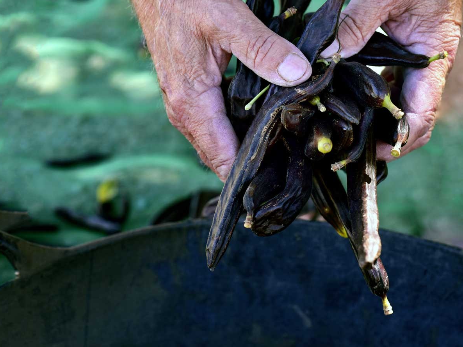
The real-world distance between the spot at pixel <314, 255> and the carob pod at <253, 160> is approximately 19.7 centimetres.
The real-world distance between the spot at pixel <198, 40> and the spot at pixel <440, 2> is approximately 19.1 centimetres.
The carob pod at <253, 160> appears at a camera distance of 53.4 centimetres.
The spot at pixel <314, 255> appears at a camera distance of 70.4 centimetres.
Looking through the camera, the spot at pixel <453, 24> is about 64.6 centimetres away.
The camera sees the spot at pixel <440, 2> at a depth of 63.3 centimetres.
